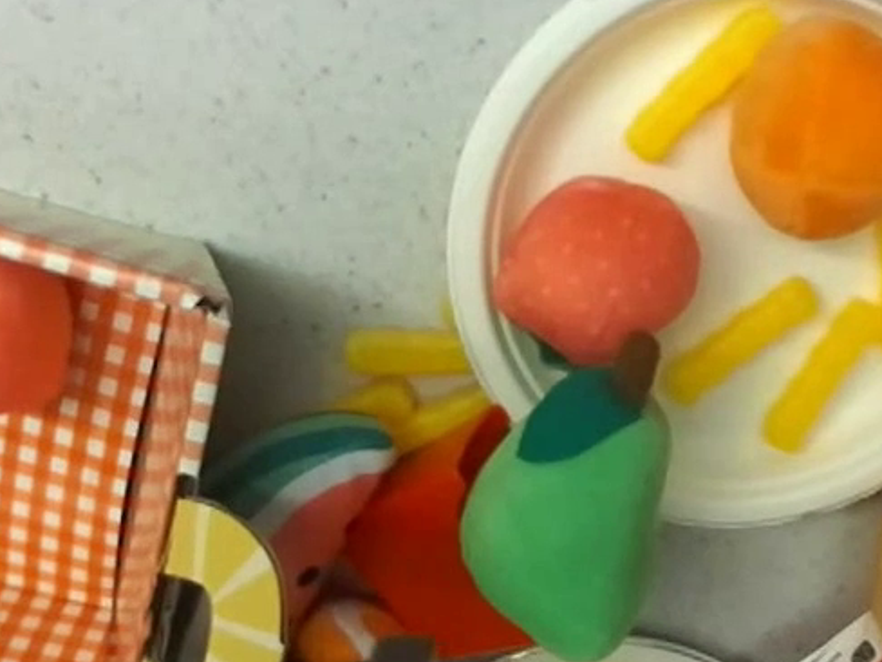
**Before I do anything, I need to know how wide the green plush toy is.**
around 5.0 cm

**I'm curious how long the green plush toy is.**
around 7.7 cm

